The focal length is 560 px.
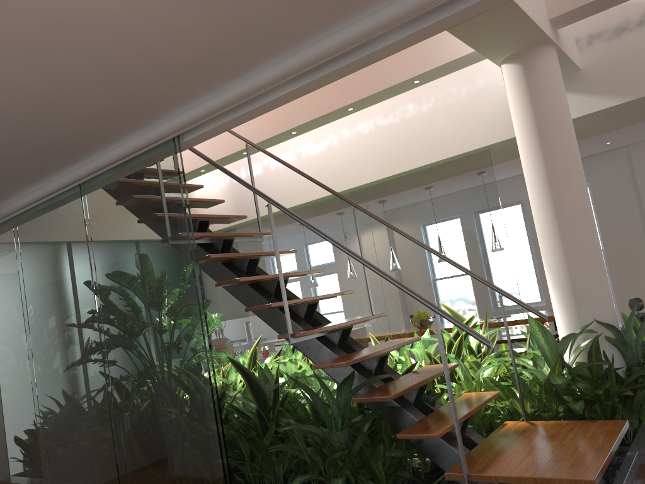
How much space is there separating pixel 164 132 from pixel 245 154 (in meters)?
2.17

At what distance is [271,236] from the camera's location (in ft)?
19.1

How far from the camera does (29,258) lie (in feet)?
12.6

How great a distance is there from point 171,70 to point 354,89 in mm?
2048

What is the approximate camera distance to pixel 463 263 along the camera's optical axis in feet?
15.0

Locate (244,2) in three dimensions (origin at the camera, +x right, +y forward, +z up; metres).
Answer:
(-0.26, 1.88, 0.81)

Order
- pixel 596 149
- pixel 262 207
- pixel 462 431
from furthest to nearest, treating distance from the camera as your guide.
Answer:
pixel 596 149 → pixel 262 207 → pixel 462 431

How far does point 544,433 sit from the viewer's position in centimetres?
260

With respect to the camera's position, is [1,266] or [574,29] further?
[1,266]

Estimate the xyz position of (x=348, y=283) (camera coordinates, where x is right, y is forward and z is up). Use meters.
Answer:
(0.25, 5.26, -0.39)

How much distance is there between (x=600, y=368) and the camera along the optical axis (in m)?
2.95

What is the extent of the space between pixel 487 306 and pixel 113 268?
2840 mm

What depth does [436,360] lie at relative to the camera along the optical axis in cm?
375

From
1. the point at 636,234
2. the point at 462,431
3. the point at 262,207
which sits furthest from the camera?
the point at 636,234

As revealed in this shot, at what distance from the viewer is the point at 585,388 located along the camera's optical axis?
2832 mm

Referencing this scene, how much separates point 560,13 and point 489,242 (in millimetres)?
1799

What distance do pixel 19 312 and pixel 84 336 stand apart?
0.92 m

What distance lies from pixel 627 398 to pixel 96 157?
3.22 m

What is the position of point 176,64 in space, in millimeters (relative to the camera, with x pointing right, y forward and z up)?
(-584, 2238, 711)

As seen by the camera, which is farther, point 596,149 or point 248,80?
point 596,149

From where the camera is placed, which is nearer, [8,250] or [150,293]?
[150,293]

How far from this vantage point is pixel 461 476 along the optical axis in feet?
7.46

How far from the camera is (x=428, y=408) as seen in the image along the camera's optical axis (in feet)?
9.31
